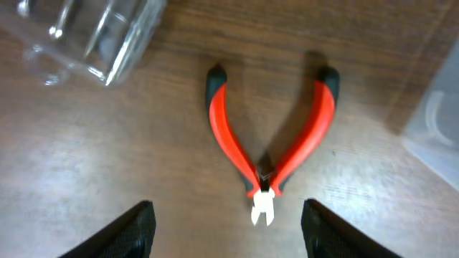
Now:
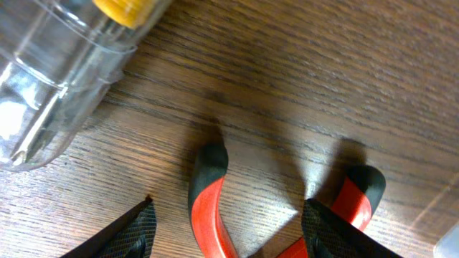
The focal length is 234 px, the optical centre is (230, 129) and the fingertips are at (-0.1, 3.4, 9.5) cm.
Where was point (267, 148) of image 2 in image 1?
[258, 67]
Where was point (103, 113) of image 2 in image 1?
[149, 55]
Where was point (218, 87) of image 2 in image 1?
[220, 27]
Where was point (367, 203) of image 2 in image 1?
[328, 90]
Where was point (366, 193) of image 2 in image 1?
[325, 82]
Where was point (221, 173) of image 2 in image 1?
[222, 81]
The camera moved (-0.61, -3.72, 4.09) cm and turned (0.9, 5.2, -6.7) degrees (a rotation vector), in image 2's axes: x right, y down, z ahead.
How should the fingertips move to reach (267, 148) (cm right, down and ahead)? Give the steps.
Same point in image 1: (258, 67)
Lens distortion: small
Without the rotation = (258, 67) rotated by (-0.9, -5.2, 6.7) degrees = (243, 74)
Parallax in y = 74 - 148 = -74 px
Pixels from centre = 74 - 129 = -55 px
Depth = (focal length * move down - pixels from centre * move ahead) / parallax = (234 * (-3.72) - (-55) * 4.09) / (-74) = (-870.48 - (-224.95)) / (-74) = -645.53 / (-74) = 8.7 cm
Right of the camera = (x - centre x) * depth / focal length = (267 - 230) * 8.7 / 234 = 1.4 cm
Down from the camera = (y - centre y) * depth / focal length = (148 - 129) * 8.7 / 234 = 0.7 cm
From the fingertips = (right, down, depth) - fingertips = (1.4, 0.7, 8.7) - (-0.1, 3.4, 9.5) = (1.5, -2.7, -0.8) cm
Would the fingertips close on that exact spot? no
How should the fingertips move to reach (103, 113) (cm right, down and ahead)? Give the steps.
Same point in image 1: (149, 55)
Lens distortion: small
Without the rotation = (149, 55) rotated by (-0.9, -5.2, 6.7) degrees = (134, 46)
Parallax in y = 46 - 113 = -67 px
Pixels from centre = 46 - 129 = -83 px
Depth = (focal length * move down - pixels from centre * move ahead) / parallax = (234 * (-3.72) - (-83) * 4.09) / (-67) = (-870.48 - (-339.47)) / (-67) = -531.01 / (-67) = 7.9 cm
Right of the camera = (x - centre x) * depth / focal length = (103 - 230) * 7.9 / 234 = -4.3 cm
Down from the camera = (y - centre y) * depth / focal length = (113 - 129) * 7.9 / 234 = -0.5 cm
From the fingertips = (right, down, depth) - fingertips = (-4.3, -0.5, 7.9) - (-0.1, 3.4, 9.5) = (-4.2, -3.9, -1.6) cm
Would the fingertips close on that exact spot? no
